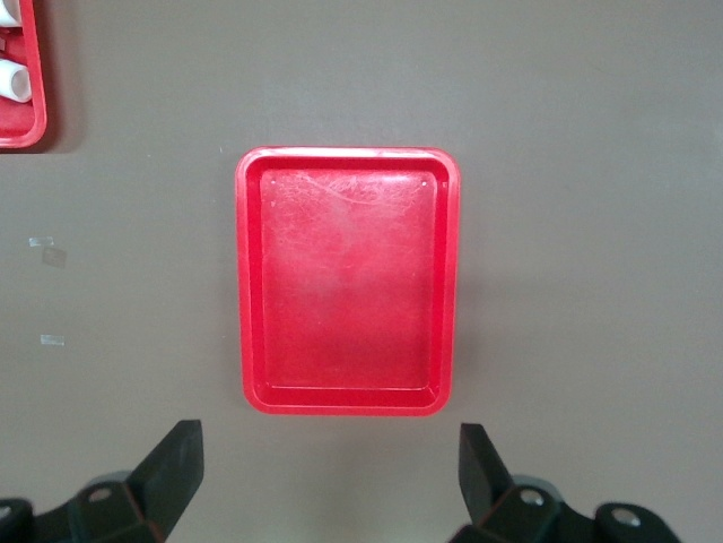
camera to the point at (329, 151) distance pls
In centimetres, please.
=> 52.1 centimetres
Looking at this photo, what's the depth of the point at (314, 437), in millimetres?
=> 600 millimetres
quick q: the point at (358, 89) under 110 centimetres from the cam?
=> yes
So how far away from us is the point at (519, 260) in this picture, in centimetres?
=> 55.8 centimetres
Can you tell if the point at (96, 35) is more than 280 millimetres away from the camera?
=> yes
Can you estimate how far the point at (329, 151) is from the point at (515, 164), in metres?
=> 0.230 metres
